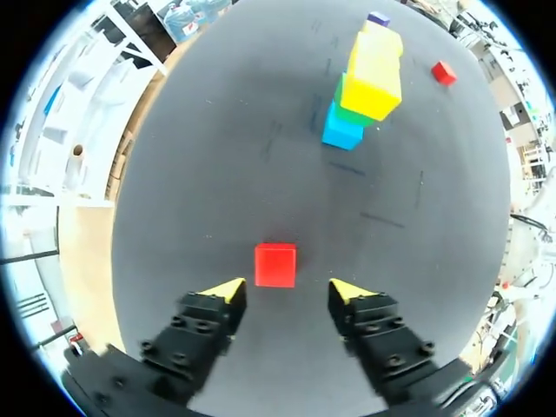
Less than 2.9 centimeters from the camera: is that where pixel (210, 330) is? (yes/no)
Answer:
No.
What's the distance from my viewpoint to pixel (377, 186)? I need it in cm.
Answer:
Relative to the camera, pixel (377, 186) sits at a depth of 16.1 centimeters.
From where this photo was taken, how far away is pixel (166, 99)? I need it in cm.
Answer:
From the viewpoint of this photo, pixel (166, 99) is 16.6 centimeters away.
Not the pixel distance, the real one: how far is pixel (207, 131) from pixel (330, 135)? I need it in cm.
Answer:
The real-world distance between pixel (207, 131) and pixel (330, 135) is approximately 12.3 centimeters.
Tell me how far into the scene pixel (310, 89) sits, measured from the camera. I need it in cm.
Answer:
The distance between the lens and pixel (310, 89) is 16.4 centimeters.
